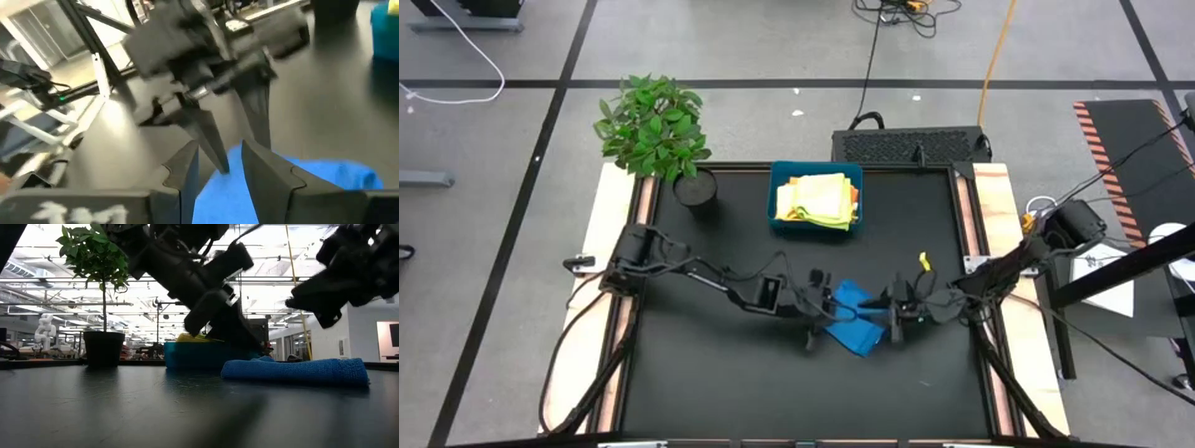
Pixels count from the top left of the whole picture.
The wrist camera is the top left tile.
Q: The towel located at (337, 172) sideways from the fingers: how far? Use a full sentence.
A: The left-right offset of the towel located at (337, 172) with respect to the end effector is 10.2 centimeters right.
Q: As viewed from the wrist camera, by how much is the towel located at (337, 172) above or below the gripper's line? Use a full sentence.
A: In the gripper's frame, the towel located at (337, 172)'s up/down displacement from the approach line is 4.8 centimeters down.
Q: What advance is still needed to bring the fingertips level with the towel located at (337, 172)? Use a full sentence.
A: Moving straight along its axis, the tool tip reaches the level of the towel located at (337, 172) after 4.2 centimeters.
